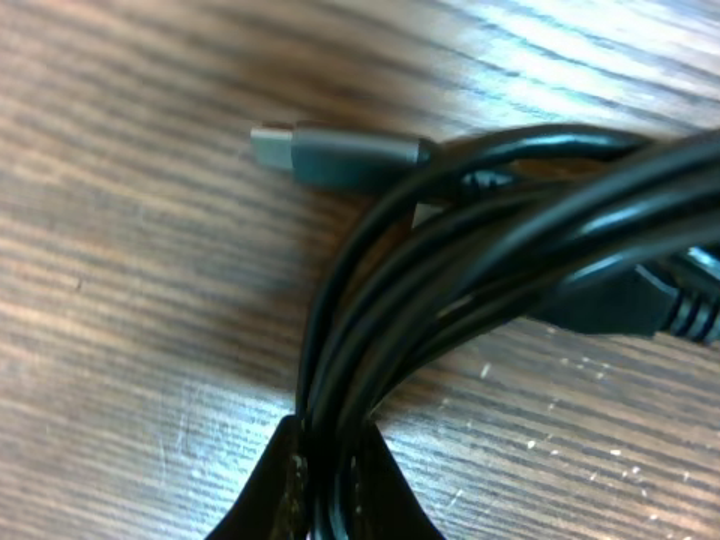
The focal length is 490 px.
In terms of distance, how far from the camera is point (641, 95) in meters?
0.084

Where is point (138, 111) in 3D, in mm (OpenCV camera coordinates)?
(-40, -29, 87)

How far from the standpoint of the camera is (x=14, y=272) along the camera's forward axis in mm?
96

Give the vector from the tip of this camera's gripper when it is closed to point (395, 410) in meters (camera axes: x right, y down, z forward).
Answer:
(0.013, -0.005, 0.007)

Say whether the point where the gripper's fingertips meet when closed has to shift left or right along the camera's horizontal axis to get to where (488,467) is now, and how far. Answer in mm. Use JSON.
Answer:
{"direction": "right", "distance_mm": 33}

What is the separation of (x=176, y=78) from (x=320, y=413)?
0.213 ft

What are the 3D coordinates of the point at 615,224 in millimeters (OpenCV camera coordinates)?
(40, -7, 79)

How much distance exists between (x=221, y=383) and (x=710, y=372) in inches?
3.83

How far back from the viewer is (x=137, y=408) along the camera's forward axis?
10.3 cm

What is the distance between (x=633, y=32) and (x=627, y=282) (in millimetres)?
41

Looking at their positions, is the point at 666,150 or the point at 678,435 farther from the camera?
the point at 678,435

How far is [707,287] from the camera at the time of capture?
0.085m

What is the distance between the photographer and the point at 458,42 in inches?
3.23

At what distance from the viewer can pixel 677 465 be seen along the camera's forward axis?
103mm

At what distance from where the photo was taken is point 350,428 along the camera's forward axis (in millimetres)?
86

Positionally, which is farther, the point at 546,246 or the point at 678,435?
the point at 678,435

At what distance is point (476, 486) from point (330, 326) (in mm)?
49

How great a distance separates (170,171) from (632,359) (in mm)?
96

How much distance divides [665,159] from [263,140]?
6.5 cm

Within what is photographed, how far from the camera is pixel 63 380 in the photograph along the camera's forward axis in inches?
4.02

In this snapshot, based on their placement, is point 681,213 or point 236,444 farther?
point 236,444

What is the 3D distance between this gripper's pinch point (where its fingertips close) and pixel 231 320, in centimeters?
3.1

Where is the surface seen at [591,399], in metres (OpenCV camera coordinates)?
(0.046, 0.026, 0.099)

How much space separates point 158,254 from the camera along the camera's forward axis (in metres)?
0.094
